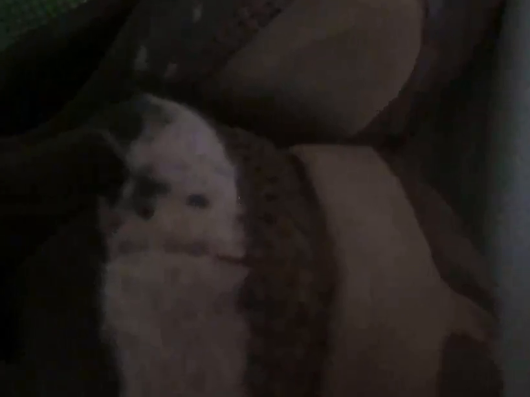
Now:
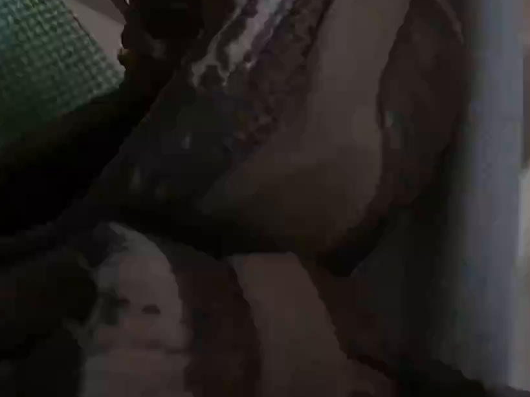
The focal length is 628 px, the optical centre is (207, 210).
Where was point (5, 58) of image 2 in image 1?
out of view
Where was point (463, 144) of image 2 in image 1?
out of view
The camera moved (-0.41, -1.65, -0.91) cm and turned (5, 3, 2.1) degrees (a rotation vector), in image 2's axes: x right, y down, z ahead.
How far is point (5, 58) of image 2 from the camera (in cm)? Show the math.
Same point in image 1: out of view, so can't triangulate
Estimated depth: about 35.2 cm
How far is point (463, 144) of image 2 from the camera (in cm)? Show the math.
Same point in image 1: out of view, so can't triangulate
Estimated depth: about 12.1 cm
